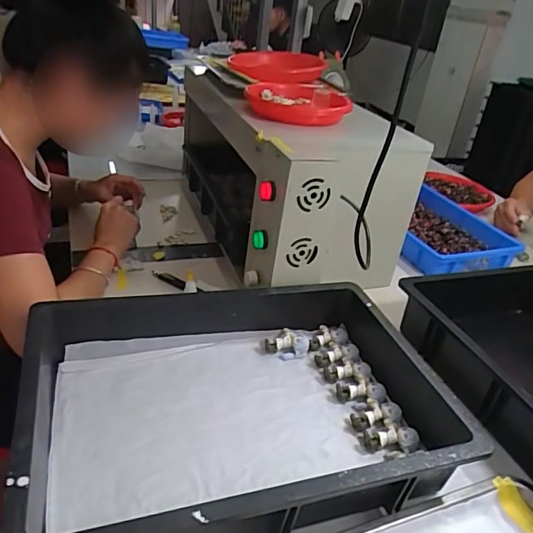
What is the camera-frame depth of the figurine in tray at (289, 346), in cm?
69.1
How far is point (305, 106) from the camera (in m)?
0.806
